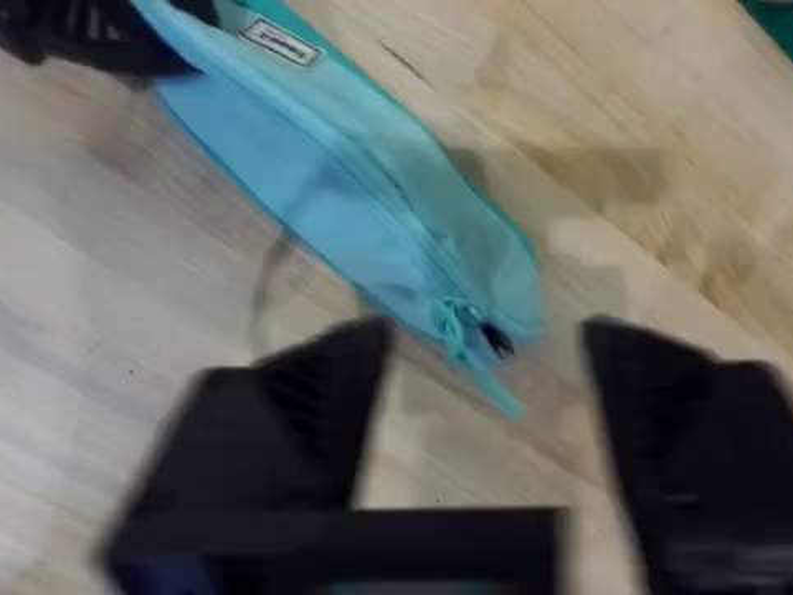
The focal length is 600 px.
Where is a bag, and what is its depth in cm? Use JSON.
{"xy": [326, 149], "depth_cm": 23.7}
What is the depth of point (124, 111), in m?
0.31
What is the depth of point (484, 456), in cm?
36.9
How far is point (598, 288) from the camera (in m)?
0.36
